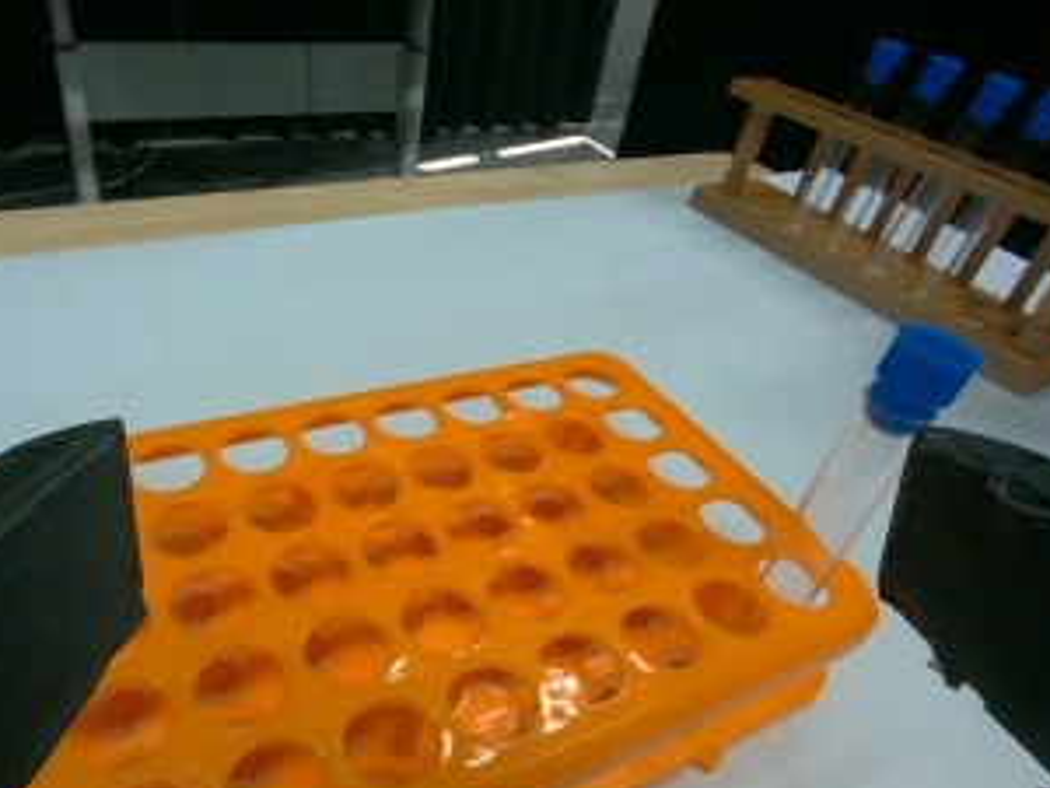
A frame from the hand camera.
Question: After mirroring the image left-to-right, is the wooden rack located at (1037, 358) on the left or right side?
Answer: Left

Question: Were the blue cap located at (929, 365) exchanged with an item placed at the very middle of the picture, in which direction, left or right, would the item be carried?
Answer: Right

